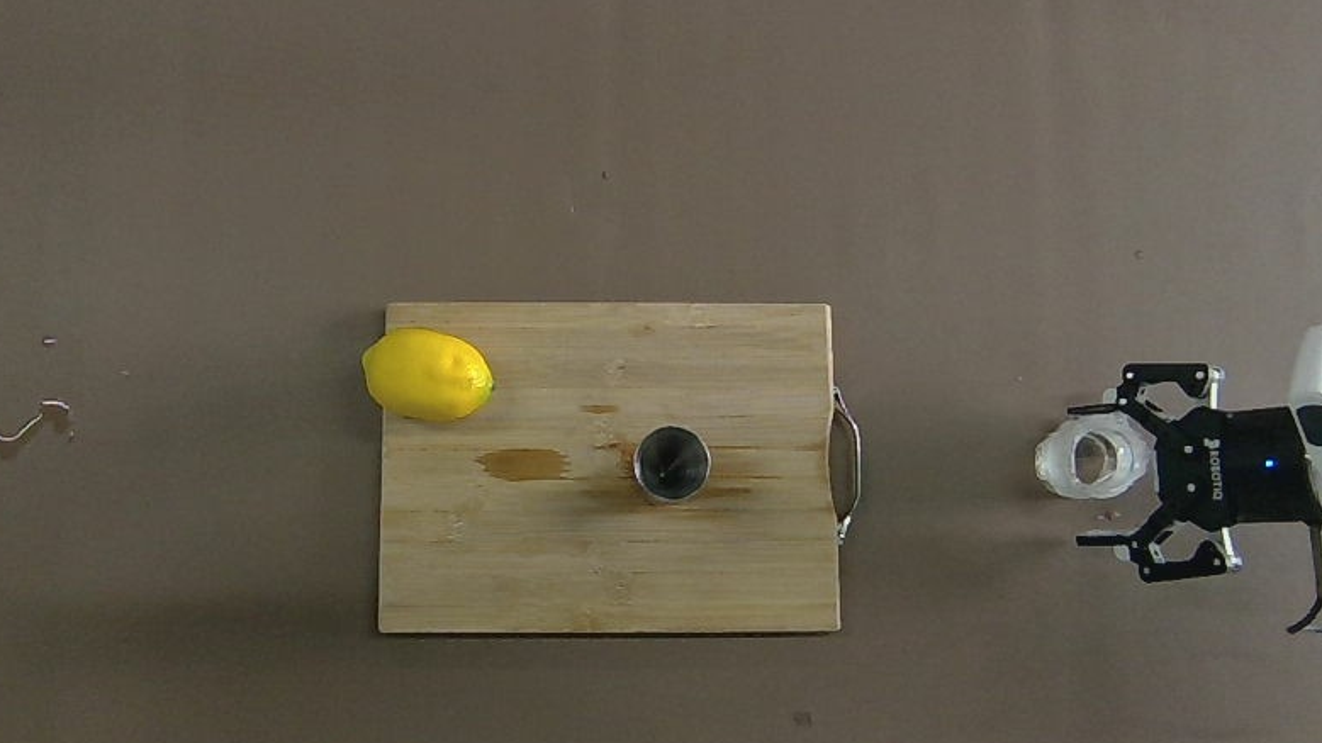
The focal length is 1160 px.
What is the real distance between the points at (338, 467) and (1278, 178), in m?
0.759
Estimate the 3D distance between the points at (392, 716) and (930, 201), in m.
0.564
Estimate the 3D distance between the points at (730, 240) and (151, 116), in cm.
45.8
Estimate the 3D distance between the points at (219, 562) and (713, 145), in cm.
49.0
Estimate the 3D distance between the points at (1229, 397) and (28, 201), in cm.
93.1
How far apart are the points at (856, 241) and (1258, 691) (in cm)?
44.4
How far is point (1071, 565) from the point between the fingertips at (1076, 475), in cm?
6.7
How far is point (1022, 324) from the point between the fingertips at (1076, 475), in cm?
12.1
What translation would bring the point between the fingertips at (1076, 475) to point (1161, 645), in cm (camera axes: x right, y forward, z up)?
5.9, -0.7, -12.4
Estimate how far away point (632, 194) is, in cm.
90.0
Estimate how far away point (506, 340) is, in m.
0.866
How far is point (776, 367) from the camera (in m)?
0.863
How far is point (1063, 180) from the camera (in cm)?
90.7
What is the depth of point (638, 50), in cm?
92.4
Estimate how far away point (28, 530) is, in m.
0.854
